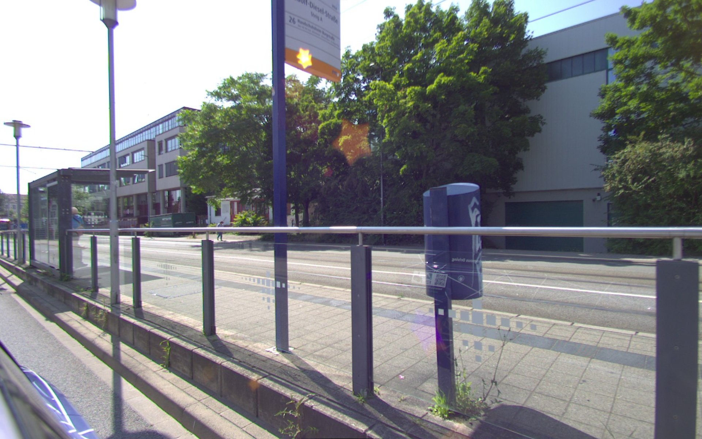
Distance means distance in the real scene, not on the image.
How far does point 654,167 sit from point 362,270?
11.2m

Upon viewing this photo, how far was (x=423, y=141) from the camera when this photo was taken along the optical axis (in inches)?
625

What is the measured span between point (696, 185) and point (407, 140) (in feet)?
32.4

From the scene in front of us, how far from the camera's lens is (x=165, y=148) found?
54.6 meters

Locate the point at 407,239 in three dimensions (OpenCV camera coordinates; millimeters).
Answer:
(3201, 1054, 18820)

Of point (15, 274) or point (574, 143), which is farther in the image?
point (574, 143)

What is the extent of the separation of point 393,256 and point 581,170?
13.2m

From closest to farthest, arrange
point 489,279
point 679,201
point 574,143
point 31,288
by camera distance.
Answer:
point 489,279
point 31,288
point 679,201
point 574,143

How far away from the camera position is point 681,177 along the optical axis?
37.9 feet

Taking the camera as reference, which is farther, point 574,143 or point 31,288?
point 574,143

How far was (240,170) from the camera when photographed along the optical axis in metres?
27.2

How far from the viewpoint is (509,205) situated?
2159 centimetres

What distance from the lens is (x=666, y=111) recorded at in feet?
40.3

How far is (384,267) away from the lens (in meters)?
9.25

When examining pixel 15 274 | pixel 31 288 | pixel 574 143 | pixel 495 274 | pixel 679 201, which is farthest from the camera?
pixel 574 143

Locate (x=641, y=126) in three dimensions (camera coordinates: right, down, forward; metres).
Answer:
(10.74, -3.25, 13.22)

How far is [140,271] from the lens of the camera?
8358 mm

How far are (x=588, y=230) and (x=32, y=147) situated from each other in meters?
38.1

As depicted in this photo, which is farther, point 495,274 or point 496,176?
point 496,176

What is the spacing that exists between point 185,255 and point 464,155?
43.8 ft

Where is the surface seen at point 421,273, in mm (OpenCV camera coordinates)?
(1640, 1160, 7908)

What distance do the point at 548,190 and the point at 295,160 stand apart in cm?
1569

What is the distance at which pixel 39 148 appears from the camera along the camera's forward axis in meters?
28.2
